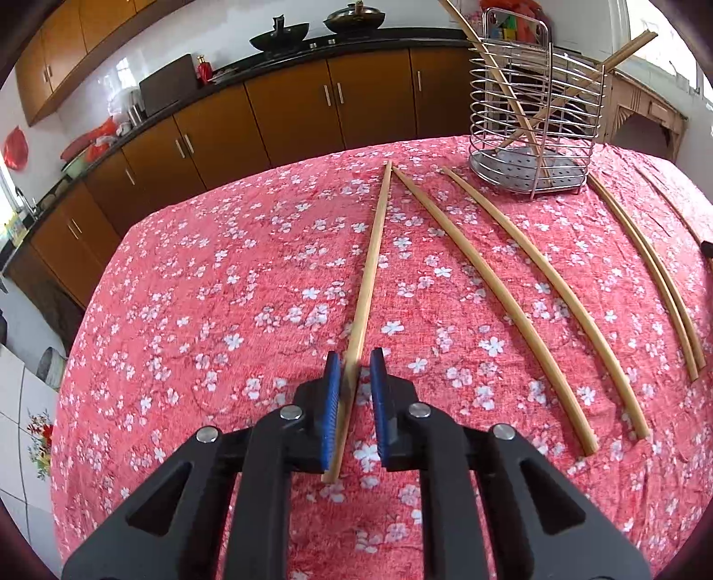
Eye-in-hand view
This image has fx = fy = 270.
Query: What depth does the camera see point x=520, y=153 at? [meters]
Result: 0.216 meters
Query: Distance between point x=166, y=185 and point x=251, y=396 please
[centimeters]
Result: 147.9 centimeters
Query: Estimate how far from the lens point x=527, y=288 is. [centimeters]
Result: 13.7 centimeters
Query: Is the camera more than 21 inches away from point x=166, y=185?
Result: yes
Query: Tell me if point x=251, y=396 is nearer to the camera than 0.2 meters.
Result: yes
